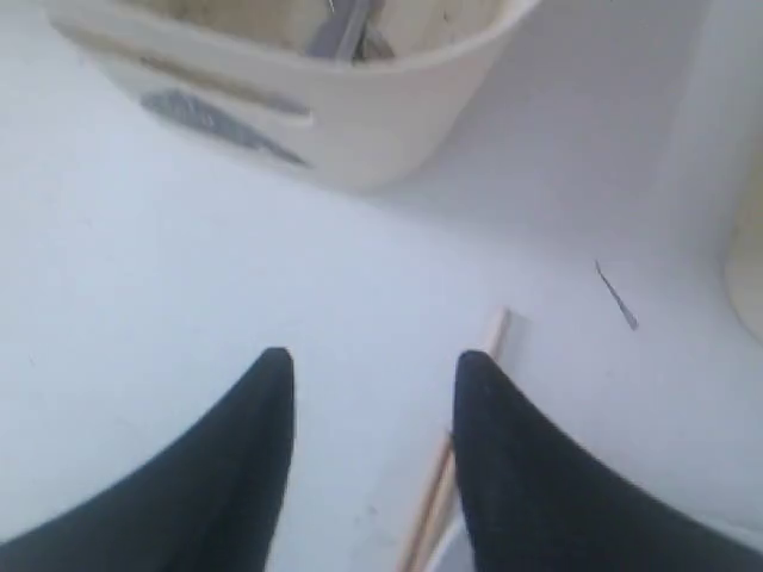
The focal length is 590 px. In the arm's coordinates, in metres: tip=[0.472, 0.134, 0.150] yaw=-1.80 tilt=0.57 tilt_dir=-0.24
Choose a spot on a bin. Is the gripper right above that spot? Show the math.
Bin: at (359, 107)
Going straight down, the gripper lands at: (370, 401)
Gap right in the picture ≈ -0.006 m
Gap up in the picture ≈ 0.078 m
Picture right, in the arm's axes = (cos(yaw), sin(yaw)) = (cos(-1.80), sin(-1.80)) = (-0.227, -0.974)
Picture up, in the arm's axes = (-sin(yaw), cos(yaw)) = (0.974, -0.227)
Move = gap right × picture right + gap up × picture up = -0.006 × (-0.227, -0.974) + 0.078 × (0.974, -0.227) = (0.077, -0.012) m
Target = tip + move = (0.472, 0.134) + (0.077, -0.012) = (0.549, 0.122) m
Length of the move = √(0.077² + (-0.012)²) = 0.078 m
Lined up (within 0.02 m)? 0.078 ≥ 0.02, so no
